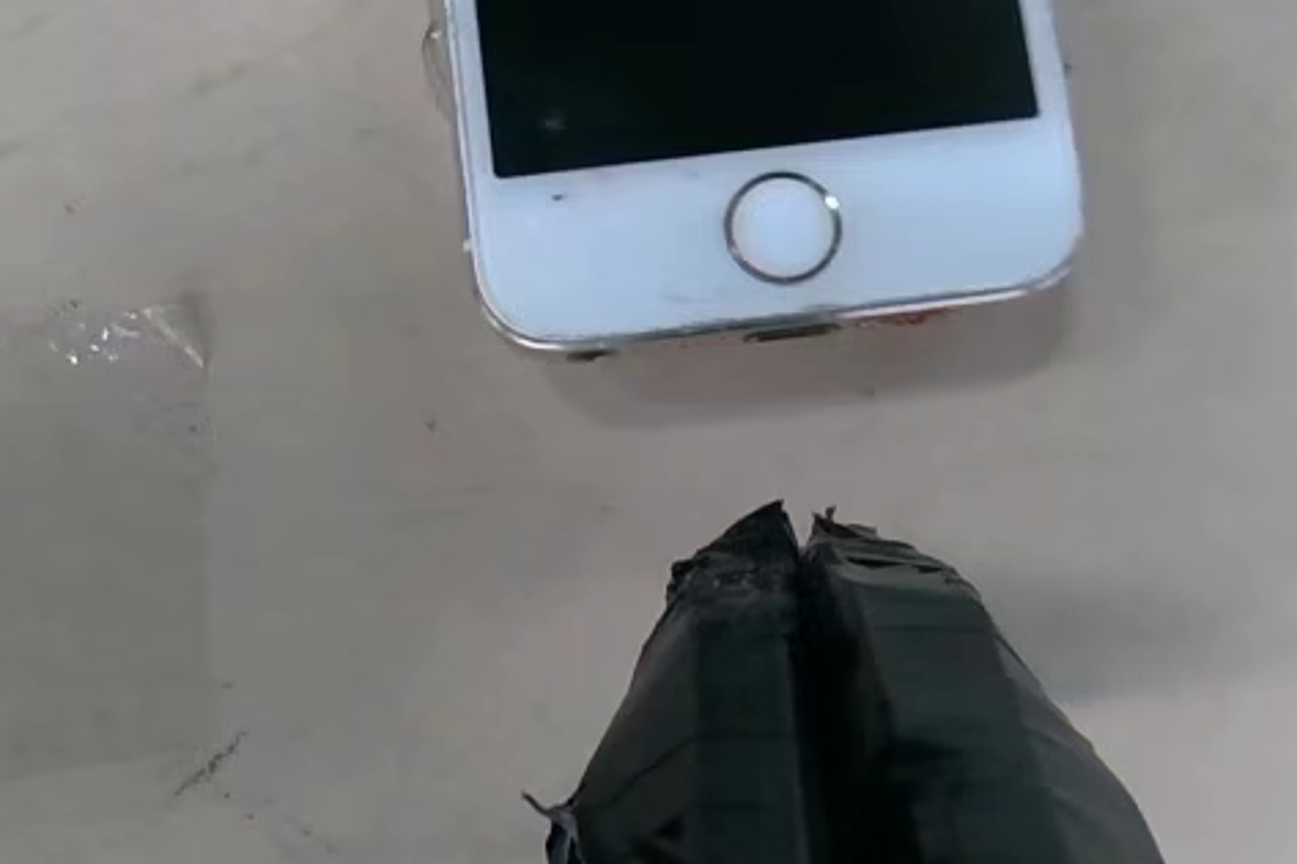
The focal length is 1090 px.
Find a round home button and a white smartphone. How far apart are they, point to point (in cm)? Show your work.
Round home button: at (782, 220), depth ≈ 10.1 cm
White smartphone: at (758, 75), depth ≈ 10.1 cm
Difference across the image ≈ 1.4 cm
Depth difference = 10.1 - 10.1 = 0.0 cm
Straight-line distance = √(difference across the image² + depth difference²) = √(1.4² + 0.0²) = 1.4 cm
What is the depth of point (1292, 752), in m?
0.116
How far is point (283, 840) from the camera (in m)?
0.111
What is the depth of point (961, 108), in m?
0.103
